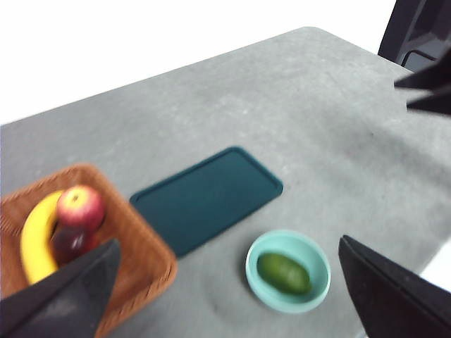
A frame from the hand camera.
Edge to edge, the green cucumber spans 48mm.
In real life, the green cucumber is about 85mm long.
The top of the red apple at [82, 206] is 81mm above the work surface.
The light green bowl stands 51mm high.
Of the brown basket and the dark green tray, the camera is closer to the brown basket.
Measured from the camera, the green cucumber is 463mm away.
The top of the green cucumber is 48mm above the work surface.
